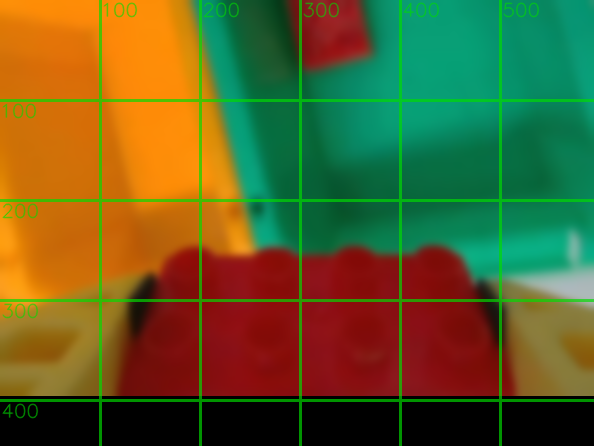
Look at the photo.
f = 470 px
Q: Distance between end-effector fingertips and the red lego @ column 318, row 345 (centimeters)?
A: Measured from the fingertips, the red lego @ column 318, row 345 is 2.3 cm away.
